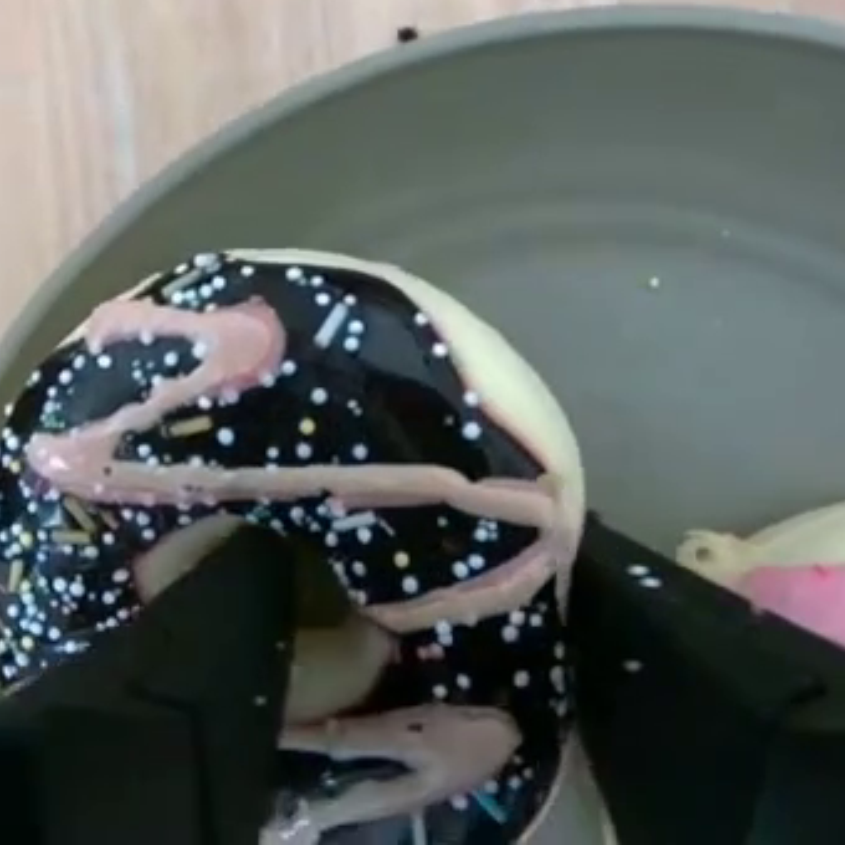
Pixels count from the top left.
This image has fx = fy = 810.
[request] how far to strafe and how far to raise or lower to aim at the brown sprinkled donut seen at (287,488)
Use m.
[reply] left 0.017 m / up 0.016 m
